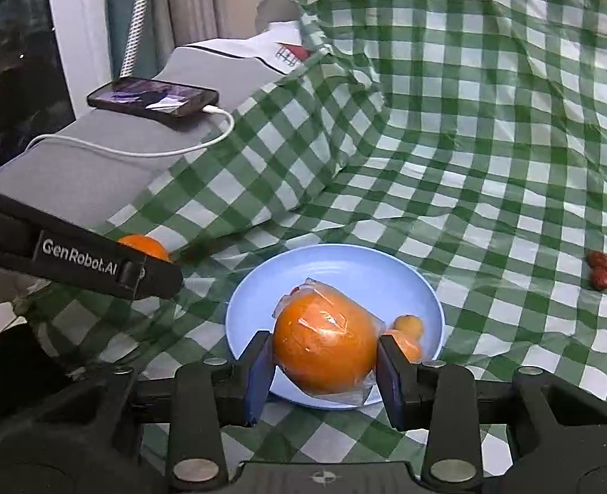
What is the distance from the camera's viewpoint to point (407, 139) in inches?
26.98

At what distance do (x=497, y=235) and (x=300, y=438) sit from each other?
0.344 meters

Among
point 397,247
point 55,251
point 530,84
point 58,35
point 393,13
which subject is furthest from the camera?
point 58,35

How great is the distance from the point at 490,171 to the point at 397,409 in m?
0.590

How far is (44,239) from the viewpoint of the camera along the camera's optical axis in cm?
10.9

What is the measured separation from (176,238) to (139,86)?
0.752ft

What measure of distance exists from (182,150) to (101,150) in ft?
0.272

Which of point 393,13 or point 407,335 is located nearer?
point 407,335

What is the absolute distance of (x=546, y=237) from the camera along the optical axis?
0.490m

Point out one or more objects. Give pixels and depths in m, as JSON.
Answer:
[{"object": "plastic-wrapped orange", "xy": [326, 343], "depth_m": 0.130}]

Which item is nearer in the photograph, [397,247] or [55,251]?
[55,251]

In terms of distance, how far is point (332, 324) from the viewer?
133mm

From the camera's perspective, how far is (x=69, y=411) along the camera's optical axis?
0.075m

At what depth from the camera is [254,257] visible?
0.482 metres

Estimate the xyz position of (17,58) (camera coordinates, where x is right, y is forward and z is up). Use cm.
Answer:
(-118.4, 138.3, 75.7)

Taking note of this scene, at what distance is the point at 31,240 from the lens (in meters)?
0.106

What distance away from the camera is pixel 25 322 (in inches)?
14.23

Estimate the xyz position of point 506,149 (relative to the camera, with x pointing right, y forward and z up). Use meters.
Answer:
(0.307, 0.599, 0.148)
